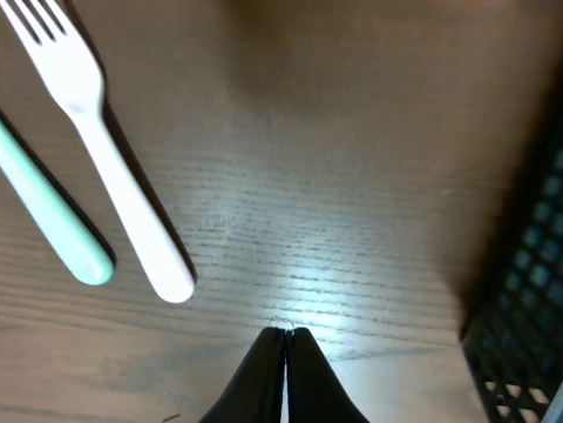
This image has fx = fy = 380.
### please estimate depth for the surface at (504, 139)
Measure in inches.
7.1 in.

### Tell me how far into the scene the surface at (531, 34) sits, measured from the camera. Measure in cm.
16.4 cm.

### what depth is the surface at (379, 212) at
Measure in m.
0.194 m.

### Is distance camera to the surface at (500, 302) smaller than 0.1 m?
No.

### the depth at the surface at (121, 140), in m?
0.180 m.

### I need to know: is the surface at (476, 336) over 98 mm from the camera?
Yes.

